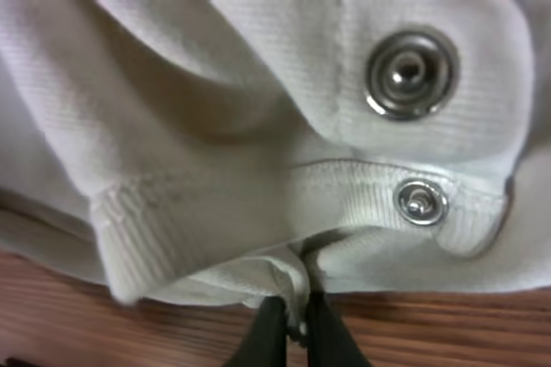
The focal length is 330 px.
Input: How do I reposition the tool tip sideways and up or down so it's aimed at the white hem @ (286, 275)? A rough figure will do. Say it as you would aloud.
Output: Left five millimetres, then up eight millimetres
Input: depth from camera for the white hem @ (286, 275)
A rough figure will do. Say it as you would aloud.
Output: Ninety-three millimetres
